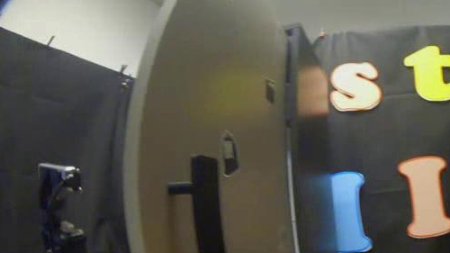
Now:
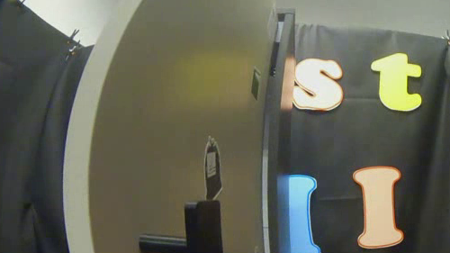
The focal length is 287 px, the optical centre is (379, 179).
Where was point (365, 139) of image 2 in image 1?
[408, 132]
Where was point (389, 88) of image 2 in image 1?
[424, 81]
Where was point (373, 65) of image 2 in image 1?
[406, 61]
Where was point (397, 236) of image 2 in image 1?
[447, 224]
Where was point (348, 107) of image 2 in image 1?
[388, 104]
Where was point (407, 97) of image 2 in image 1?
[443, 87]
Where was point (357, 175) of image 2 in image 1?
[402, 167]
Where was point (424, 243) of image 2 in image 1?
out of view
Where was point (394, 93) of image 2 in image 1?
[430, 84]
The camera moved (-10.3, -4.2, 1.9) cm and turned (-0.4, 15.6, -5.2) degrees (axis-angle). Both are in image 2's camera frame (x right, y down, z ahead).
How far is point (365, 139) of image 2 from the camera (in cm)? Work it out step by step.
Match in image 1: (408, 132)
Lens distortion: too large to triangulate
Estimated depth: about 92.3 cm
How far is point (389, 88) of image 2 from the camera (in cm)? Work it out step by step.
Match in image 1: (424, 81)
Lens distortion: too large to triangulate
Estimated depth: about 97.6 cm
